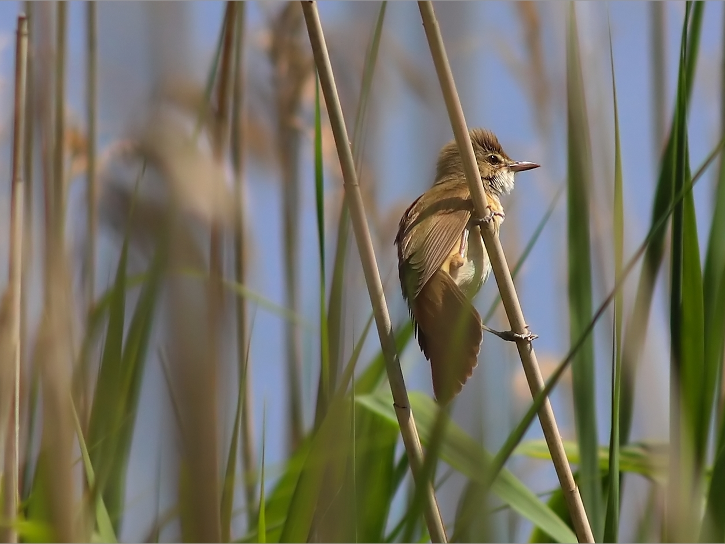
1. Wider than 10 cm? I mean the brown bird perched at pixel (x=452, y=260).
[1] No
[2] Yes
[1]
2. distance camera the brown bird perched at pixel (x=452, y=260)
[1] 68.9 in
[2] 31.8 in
[2]
